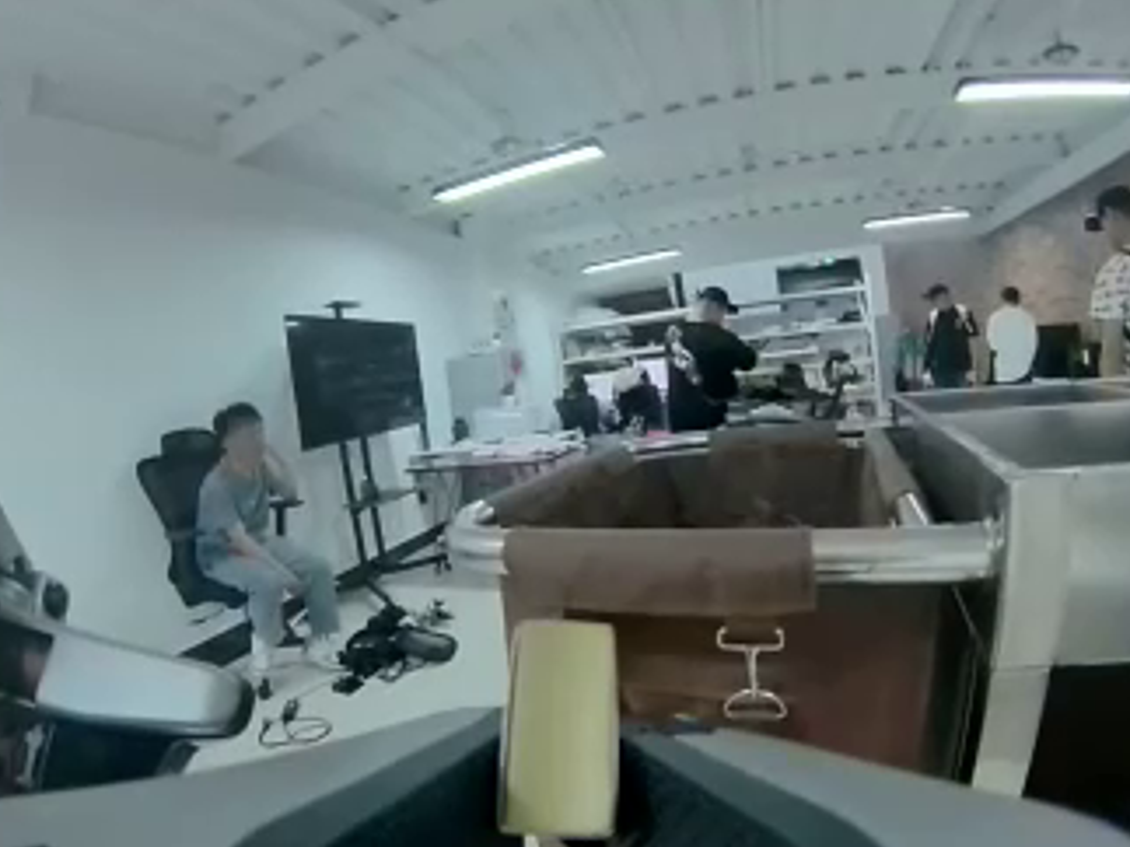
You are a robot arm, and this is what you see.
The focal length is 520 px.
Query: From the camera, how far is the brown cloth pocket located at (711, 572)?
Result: 23 cm from the camera.
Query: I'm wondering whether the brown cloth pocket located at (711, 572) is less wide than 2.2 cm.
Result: No
